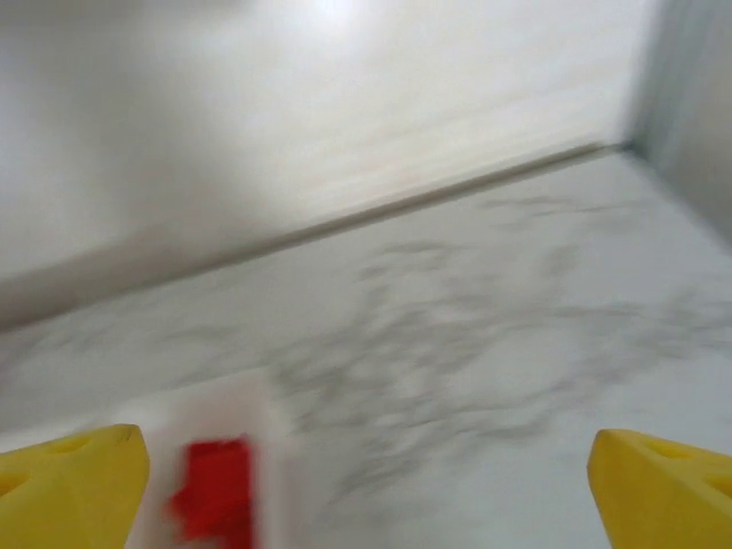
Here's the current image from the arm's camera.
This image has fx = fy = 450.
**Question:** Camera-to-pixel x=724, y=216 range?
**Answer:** about 17 inches

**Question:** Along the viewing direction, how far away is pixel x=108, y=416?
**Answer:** about 12 inches

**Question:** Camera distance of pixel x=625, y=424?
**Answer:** about 13 inches

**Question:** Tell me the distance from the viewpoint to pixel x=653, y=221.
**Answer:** about 17 inches

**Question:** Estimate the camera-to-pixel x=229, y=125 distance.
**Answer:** about 16 inches

